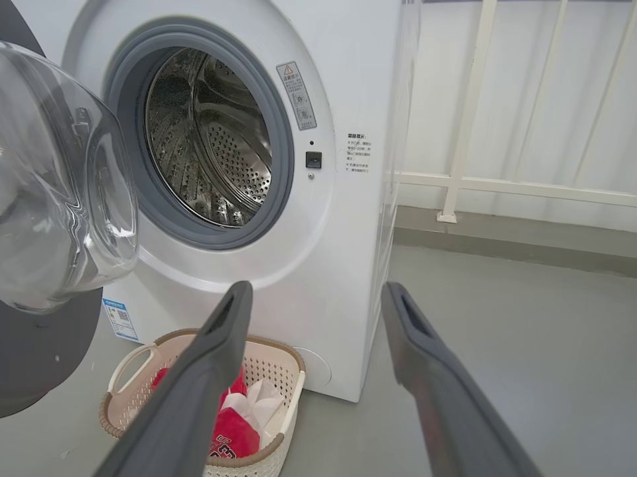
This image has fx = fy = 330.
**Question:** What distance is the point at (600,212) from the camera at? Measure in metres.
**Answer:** Its depth is about 1.298 m.

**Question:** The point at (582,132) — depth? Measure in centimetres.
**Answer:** Estimated at 117.3 cm.

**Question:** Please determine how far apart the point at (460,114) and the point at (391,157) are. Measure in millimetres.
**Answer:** Looks like 972 mm.

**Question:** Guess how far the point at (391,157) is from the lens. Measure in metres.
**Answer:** Its depth is about 0.463 m.

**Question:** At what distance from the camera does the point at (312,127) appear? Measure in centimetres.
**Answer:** I'd say 44.2 cm.

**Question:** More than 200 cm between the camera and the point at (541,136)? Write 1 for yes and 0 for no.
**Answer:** 0

